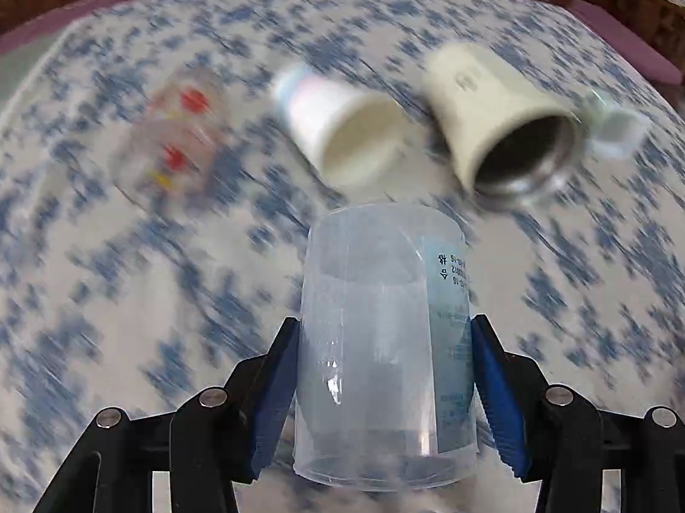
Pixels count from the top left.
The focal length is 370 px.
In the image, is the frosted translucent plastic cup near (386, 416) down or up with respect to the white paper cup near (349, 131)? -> down
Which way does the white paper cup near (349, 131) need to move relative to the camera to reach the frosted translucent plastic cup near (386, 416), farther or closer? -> closer
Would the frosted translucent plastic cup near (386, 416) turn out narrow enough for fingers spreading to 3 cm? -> no
